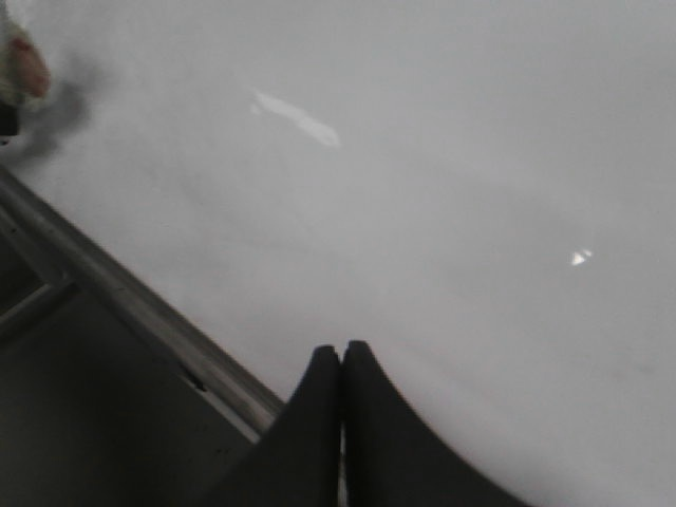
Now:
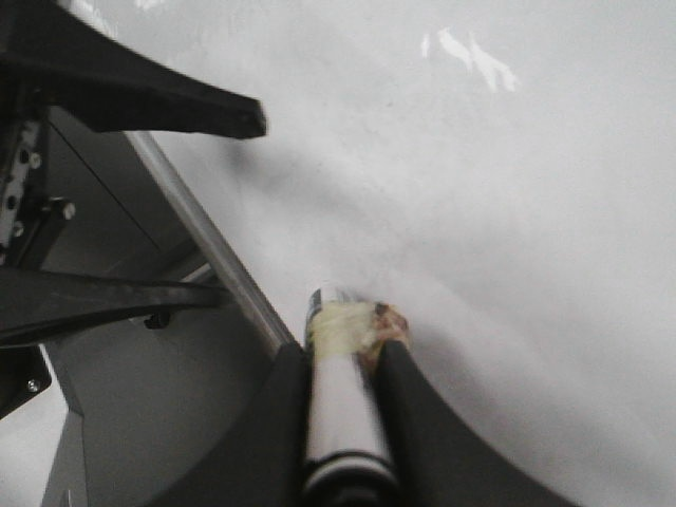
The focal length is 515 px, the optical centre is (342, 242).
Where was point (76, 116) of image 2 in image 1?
moved
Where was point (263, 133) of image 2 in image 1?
moved
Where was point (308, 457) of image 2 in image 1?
on the gripper
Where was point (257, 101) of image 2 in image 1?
moved
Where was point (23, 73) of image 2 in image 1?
out of view
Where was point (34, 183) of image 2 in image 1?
moved
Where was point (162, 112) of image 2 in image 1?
moved
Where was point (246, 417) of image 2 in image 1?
on the gripper
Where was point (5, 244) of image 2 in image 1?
out of view
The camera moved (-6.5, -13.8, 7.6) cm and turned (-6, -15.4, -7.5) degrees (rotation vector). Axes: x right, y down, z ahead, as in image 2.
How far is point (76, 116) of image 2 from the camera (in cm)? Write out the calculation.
In image 1: it moved, so can't triangulate
Depth by eye ≈ 18.9 cm
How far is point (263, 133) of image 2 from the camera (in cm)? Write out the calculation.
In image 1: it moved, so can't triangulate
Depth by eye ≈ 18.9 cm
